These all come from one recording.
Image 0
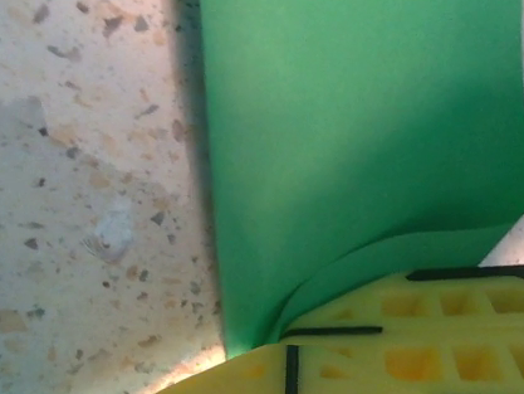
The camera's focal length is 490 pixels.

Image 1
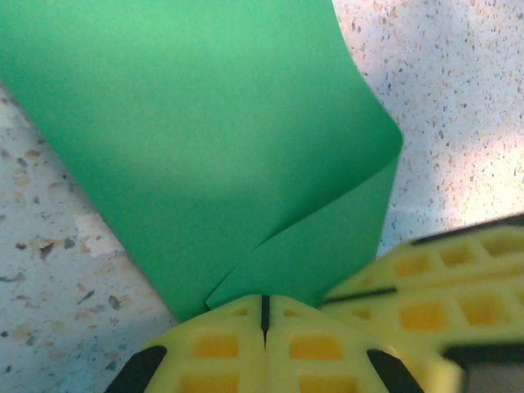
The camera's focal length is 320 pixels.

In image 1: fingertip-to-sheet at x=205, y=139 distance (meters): 0.05
